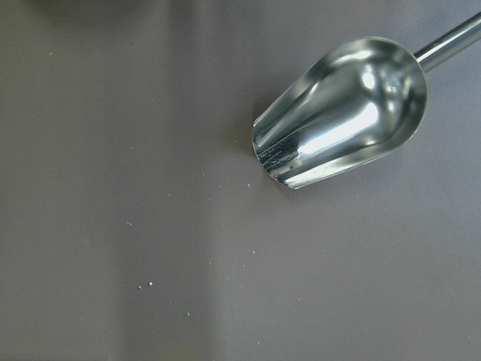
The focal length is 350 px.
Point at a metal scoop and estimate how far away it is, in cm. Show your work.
Location: (338, 113)
Endpoints: (350, 42), (396, 147)
Size in the image = √((396 − 350)² + (147 − 42)²) = 115 px
Physical size ≈ 9.4 cm
Depth = focal length × physical size / size in the image = 350 × 9.4 / 115 = 28.6 cm
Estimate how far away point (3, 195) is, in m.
0.33
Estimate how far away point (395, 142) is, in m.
0.29
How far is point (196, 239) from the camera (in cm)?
32.6
